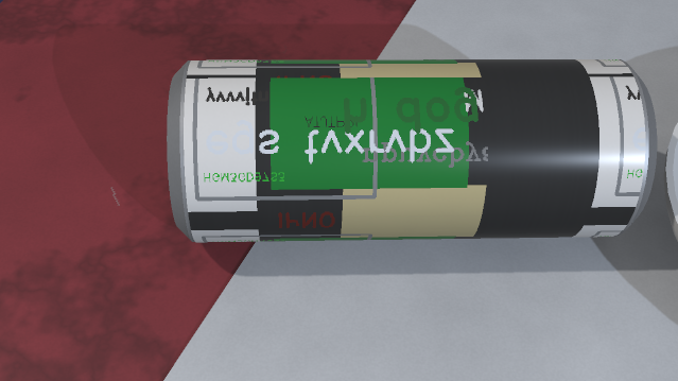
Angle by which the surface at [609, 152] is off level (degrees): 50°
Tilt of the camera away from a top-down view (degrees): 45°
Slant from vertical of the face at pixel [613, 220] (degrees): 7°
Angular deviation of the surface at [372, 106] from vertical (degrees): 68°
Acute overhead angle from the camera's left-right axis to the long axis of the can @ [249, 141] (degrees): 3°
